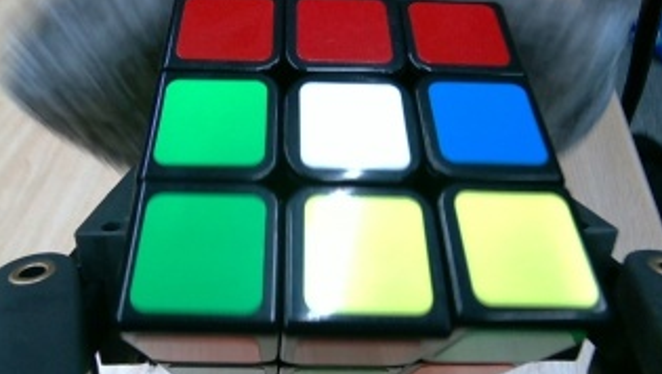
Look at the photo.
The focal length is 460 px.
the cloth @ <74, 78>/the cube @ <354, 141> closer to camera - the cube
point-to-point distance the cloth @ <74, 78>–the cube @ <354, 141> - 6.7 cm
spatial distance the spot at pixel <408, 356> to the spot at pixel <385, 223> - 2.1 cm
measured distance the spot at pixel <373, 206> to the spot at pixel <181, 160> - 3.0 cm
the spot at pixel <425, 49> z distance from camera - 8.2 cm
